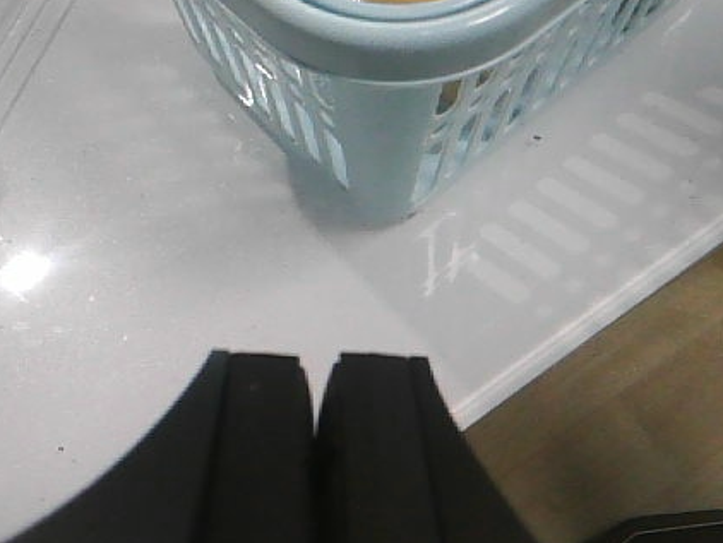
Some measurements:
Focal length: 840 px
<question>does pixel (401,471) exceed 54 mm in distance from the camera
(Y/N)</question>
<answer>Y.</answer>
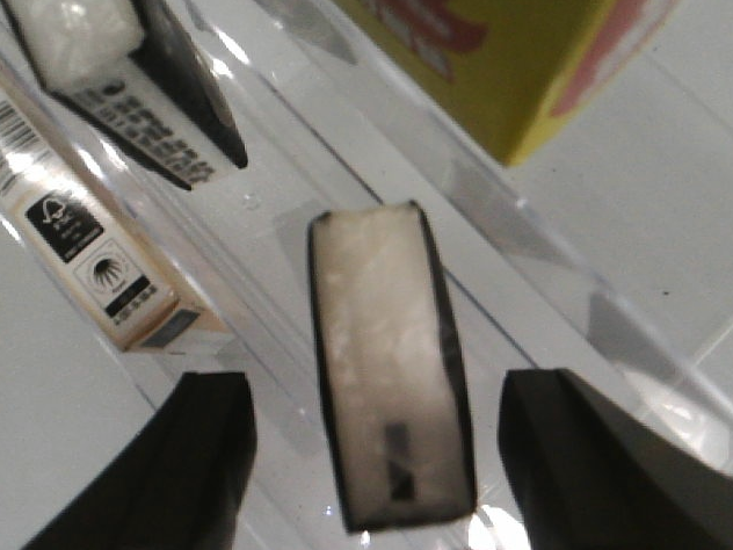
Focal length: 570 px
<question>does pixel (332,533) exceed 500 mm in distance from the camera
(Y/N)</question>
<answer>N.</answer>
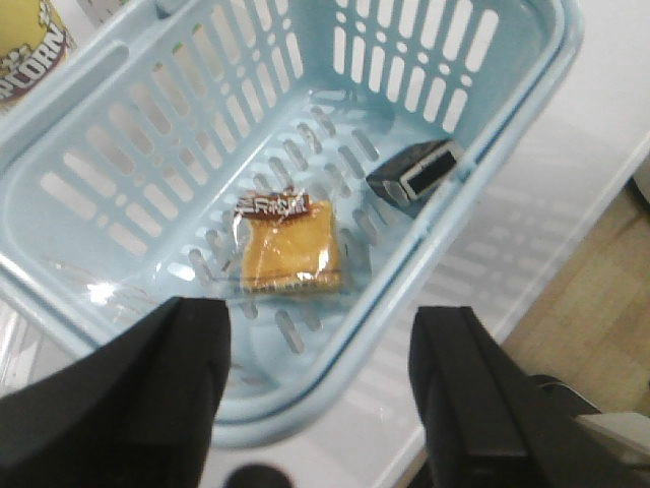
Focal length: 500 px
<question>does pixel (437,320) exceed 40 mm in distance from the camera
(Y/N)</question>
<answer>Y.</answer>
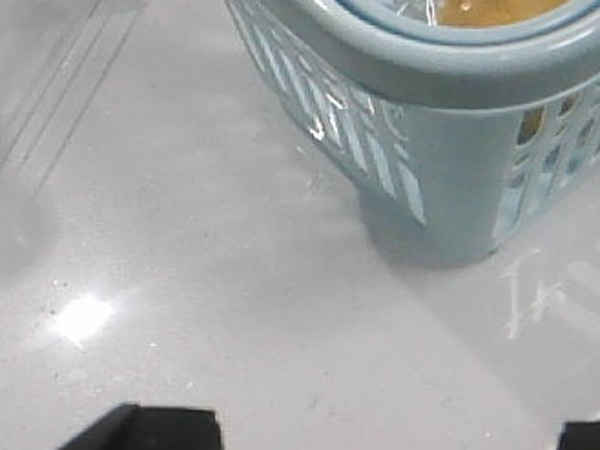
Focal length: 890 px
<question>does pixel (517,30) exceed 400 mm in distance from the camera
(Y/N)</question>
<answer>N.</answer>
